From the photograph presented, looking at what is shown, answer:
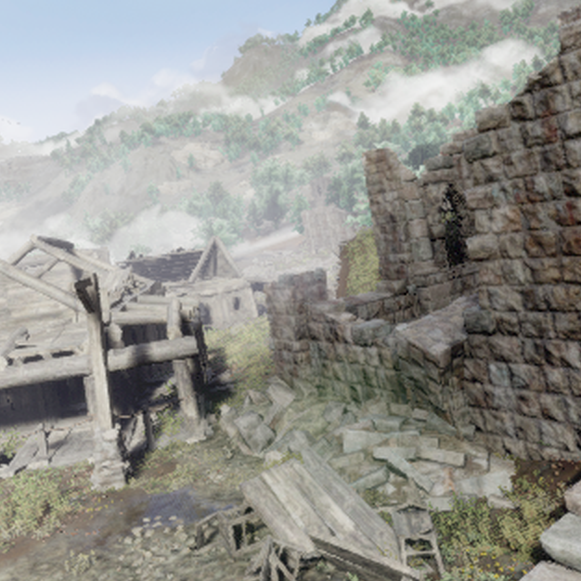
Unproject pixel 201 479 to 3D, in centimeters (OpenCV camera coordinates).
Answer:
(-198, 401, 1416)

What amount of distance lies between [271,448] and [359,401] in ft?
7.82

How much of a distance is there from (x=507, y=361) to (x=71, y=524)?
30.0 ft

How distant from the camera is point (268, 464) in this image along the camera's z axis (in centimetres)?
1436

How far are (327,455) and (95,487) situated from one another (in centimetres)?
523

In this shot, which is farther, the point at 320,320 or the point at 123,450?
the point at 320,320

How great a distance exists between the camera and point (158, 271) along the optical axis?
47.3 m

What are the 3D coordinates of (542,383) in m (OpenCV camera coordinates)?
(4.45, 1.53, 11.18)

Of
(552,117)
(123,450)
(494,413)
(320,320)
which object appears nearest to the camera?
(552,117)

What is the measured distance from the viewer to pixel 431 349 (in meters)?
12.2

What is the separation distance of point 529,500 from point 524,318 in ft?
9.61

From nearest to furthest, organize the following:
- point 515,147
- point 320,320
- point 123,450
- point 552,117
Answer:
point 552,117, point 515,147, point 123,450, point 320,320

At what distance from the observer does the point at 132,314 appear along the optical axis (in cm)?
1892

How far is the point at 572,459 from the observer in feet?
36.4

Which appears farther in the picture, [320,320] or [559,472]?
[320,320]

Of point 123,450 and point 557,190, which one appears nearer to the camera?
point 557,190

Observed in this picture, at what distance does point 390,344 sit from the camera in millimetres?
14167

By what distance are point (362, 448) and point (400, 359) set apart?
1.94m

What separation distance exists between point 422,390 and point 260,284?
109ft

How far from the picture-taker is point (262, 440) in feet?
49.2

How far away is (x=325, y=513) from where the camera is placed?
10546 millimetres

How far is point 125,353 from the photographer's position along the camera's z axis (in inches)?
655

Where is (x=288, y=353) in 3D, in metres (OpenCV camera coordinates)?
(-0.07, 1.58, 16.82)
